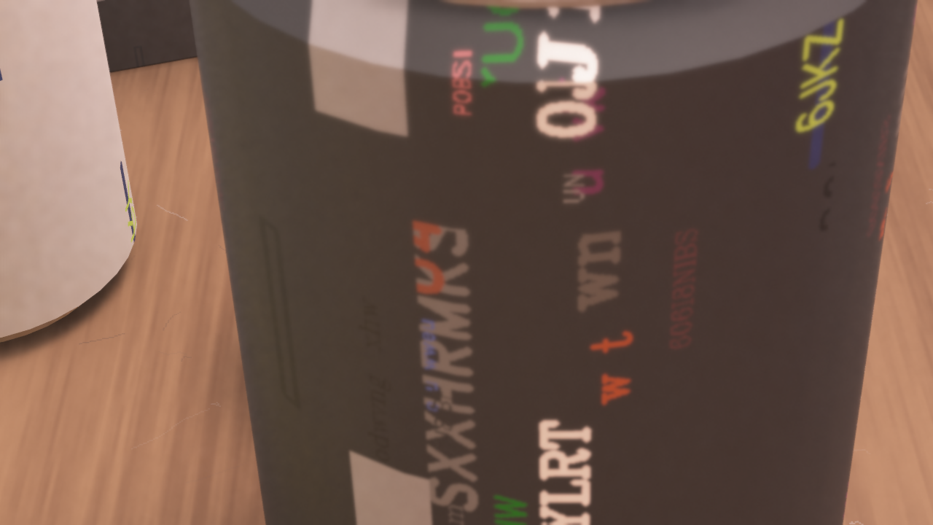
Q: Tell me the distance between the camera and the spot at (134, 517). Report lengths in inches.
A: 12.4 in
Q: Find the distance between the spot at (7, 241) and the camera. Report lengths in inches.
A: 13.1 in
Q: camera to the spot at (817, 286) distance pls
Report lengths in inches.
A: 8.1 in
